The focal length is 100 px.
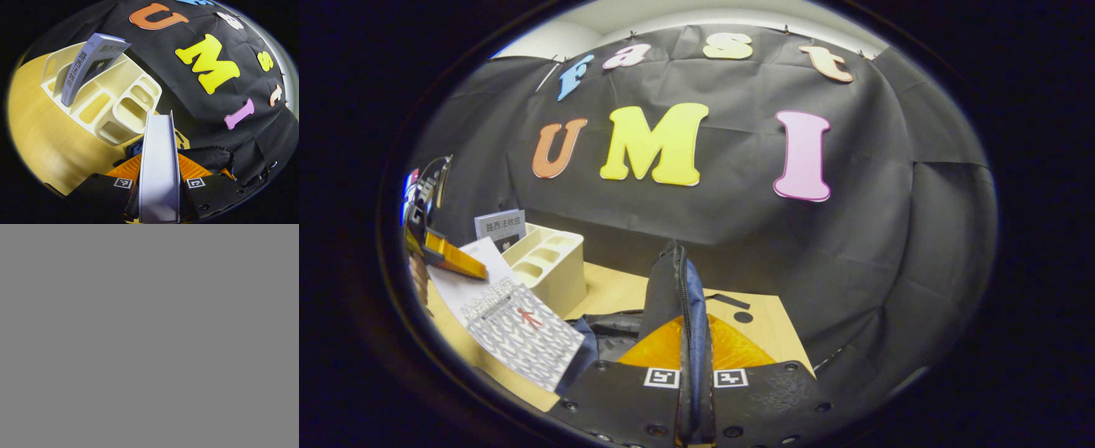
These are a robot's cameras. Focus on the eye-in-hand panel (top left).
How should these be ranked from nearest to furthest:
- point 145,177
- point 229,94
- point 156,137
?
point 145,177, point 156,137, point 229,94

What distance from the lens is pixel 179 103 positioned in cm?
57.7

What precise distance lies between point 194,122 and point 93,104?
0.603 m

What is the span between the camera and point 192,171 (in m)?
0.079

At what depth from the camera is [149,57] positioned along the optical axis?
45.3 cm

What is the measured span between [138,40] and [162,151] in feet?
1.900

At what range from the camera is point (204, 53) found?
0.384 m

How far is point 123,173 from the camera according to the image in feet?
0.269

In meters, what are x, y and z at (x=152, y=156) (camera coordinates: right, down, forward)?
(0.002, 0.058, 0.103)

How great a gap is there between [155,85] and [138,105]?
13.4 cm

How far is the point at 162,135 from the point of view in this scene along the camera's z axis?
12.8 centimetres

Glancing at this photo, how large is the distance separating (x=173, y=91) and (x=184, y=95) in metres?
0.074

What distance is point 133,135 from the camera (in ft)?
0.760

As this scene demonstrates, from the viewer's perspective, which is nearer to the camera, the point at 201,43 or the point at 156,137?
the point at 156,137

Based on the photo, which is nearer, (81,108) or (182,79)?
(81,108)

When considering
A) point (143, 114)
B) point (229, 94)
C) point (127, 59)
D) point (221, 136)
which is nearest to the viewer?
point (143, 114)

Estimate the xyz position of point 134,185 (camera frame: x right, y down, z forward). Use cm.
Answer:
(-1.6, 7.5, 6.4)

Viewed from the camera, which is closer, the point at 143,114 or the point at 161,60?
the point at 143,114

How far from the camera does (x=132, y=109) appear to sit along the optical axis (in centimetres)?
26.8

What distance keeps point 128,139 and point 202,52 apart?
22.96 inches

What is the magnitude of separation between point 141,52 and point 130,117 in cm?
42.5

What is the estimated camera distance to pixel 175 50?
0.419 metres

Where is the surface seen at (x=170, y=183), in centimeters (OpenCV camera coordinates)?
(1.8, 8.0, 7.1)
